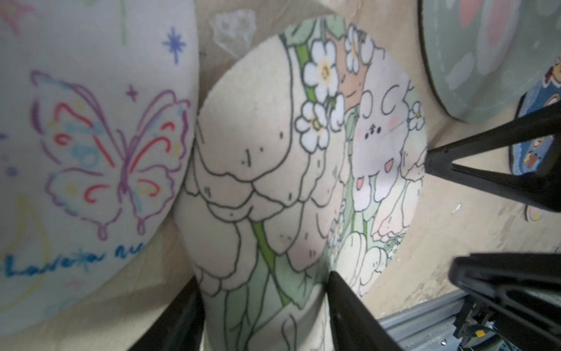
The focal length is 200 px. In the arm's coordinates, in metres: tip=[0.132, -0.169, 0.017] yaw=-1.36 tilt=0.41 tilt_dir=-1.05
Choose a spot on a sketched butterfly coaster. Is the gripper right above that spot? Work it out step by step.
Sketched butterfly coaster: at (110, 171)
Where the gripper would land: (274, 282)
Error right in the picture ≈ -0.052 m
Error up in the picture ≈ 0.059 m
Picture right, in the arm's axes = (cos(yaw), sin(yaw)) = (cos(-1.36), sin(-1.36)) = (0.209, -0.978)
Picture up, in the arm's axes = (-sin(yaw), cos(yaw)) = (0.978, 0.209)
Move = error right × picture right + error up × picture up = -0.052 × (0.209, -0.978) + 0.059 × (0.978, 0.209) = (0.047, 0.063) m
New position = tip + move = (0.132, -0.169) + (0.047, 0.063) = (0.179, -0.106) m
Distance to move = √(0.047² + 0.063²) = 0.079 m
Lined up (within 0.02 m)? 0.079 ≥ 0.02, so no
